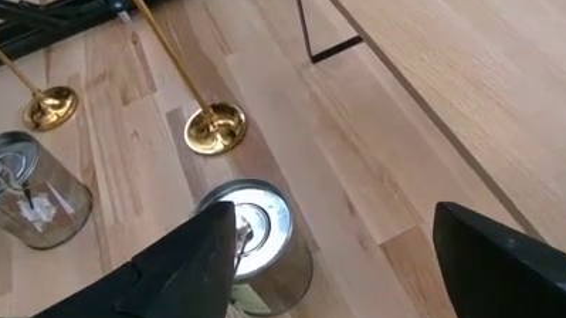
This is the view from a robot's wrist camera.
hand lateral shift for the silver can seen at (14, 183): 25.0 cm to the left
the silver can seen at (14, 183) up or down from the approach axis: down
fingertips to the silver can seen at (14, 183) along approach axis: 24.7 cm
